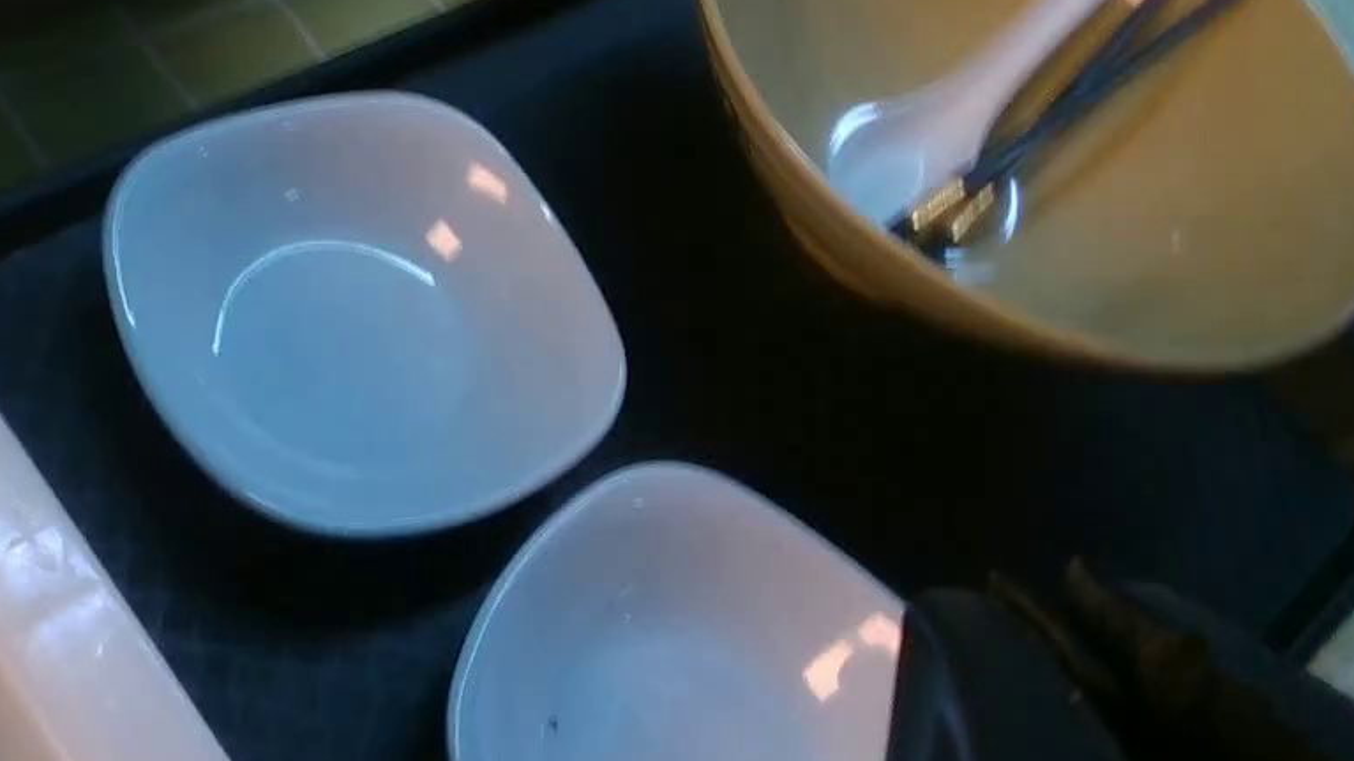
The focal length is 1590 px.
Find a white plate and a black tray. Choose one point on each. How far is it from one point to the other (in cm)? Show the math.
White plate: pixel (359, 309), depth ≈ 43.3 cm
Black tray: pixel (1231, 486), depth ≈ 49.1 cm
Offset in the image plane ≈ 27.0 cm
Depth offset = 49.1 - 43.3 = 5.8 cm
Distance = √(offset in the image plane² + depth offset²) = √(27.0² + 5.8²) = 27.6 cm
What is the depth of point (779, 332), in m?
0.475
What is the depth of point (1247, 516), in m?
0.486
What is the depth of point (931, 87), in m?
0.517
